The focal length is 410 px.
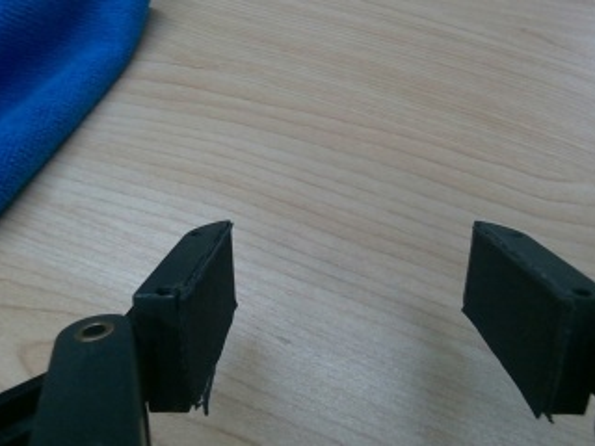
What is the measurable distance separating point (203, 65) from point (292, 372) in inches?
5.73

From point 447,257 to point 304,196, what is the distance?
53 mm

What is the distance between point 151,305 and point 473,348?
0.298 feet

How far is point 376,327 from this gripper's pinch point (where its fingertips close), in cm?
2.7

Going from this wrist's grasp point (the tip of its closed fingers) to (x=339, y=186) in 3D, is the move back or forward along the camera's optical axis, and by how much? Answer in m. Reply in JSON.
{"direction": "forward", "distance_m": 0.036}

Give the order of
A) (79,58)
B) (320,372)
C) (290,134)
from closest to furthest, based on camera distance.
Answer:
(320,372), (290,134), (79,58)

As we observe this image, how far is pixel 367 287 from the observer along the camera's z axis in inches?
4.94

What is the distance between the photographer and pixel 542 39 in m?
0.194

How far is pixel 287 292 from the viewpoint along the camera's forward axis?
126 mm

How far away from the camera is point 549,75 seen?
17.8cm

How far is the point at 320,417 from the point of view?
0.106m

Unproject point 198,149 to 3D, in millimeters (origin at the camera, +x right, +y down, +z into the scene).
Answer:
(-39, -29, 160)

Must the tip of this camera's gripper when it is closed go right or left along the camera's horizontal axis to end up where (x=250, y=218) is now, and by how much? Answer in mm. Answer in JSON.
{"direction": "left", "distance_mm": 30}

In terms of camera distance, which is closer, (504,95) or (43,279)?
(43,279)

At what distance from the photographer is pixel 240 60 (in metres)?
0.191

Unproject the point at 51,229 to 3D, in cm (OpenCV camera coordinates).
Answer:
(-8.4, 0.2, 14.2)

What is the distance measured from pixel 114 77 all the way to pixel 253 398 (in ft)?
0.503

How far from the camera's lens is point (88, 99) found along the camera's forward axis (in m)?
0.173

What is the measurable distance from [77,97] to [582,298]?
0.185 m

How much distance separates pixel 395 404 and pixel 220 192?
9.1 centimetres

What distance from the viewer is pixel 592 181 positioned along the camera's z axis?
0.474 ft

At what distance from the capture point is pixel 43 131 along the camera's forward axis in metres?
0.158

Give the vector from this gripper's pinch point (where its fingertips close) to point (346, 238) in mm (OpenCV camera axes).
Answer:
(3, -1, 23)

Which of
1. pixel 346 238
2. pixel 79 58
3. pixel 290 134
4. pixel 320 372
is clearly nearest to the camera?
pixel 320 372

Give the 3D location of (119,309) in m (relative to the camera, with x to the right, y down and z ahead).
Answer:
(-0.054, 0.026, 0.125)

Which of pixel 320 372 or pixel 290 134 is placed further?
pixel 290 134

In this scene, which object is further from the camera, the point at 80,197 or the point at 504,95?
the point at 504,95
